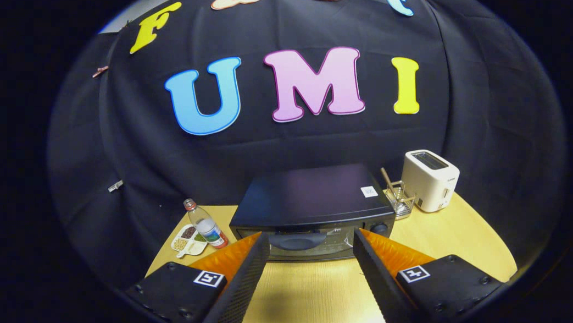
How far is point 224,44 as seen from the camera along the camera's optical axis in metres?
0.553

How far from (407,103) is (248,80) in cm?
69.6

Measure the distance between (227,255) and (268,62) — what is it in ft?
2.263

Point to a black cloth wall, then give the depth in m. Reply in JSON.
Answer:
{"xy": [306, 143], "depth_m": 0.719}

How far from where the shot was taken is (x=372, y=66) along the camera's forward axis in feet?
1.932

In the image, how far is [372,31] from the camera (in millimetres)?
519

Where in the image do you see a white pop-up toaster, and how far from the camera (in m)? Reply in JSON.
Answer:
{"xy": [430, 179], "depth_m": 0.379}

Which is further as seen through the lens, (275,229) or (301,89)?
(301,89)

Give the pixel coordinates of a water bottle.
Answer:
(206,225)

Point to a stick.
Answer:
(387,178)

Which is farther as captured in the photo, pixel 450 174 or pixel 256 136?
pixel 256 136

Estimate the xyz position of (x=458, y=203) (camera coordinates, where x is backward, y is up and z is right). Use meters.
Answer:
(-0.374, -0.166, 0.561)

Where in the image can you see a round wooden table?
(306, 297)

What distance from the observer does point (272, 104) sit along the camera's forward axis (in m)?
0.658

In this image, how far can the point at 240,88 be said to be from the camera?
629mm

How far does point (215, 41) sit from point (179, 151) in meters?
0.565

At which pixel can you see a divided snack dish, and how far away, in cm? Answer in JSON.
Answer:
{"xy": [188, 240], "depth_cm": 48.8}

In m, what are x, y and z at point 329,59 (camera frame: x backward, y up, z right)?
(-0.581, 0.459, 0.152)

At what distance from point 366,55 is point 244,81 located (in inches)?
20.20

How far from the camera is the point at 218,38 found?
1.765 feet

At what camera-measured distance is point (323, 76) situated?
2.000 ft

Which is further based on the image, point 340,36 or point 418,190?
point 340,36

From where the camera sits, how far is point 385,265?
77mm
